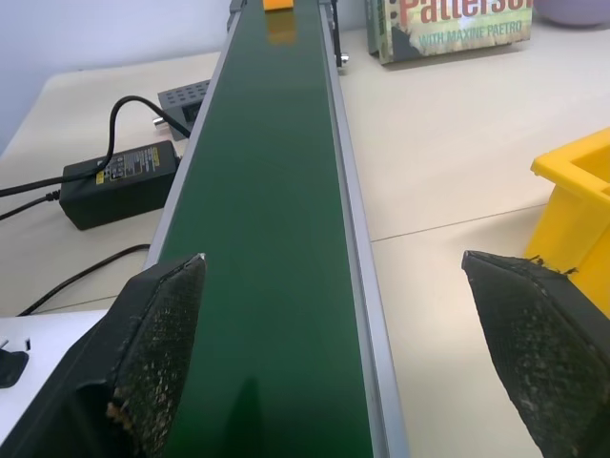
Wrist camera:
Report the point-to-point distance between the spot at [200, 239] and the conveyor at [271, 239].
Around 31 mm
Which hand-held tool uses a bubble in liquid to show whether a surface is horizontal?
A spirit level
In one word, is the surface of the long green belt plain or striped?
Plain
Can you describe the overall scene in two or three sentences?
A long green conveyor belt with grey metal edges runs away from the camera across a pale tabletop, with an orange object at its far end. A black power adapter and cables lie to the left, while a yellow bin and a thick book are on the right. Two dark, rough-textured gripper fingers reach in from the lower corners.
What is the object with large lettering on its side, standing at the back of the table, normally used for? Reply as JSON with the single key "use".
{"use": "reading"}
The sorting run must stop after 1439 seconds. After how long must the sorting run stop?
The sorting run must stop after 1439 seconds.
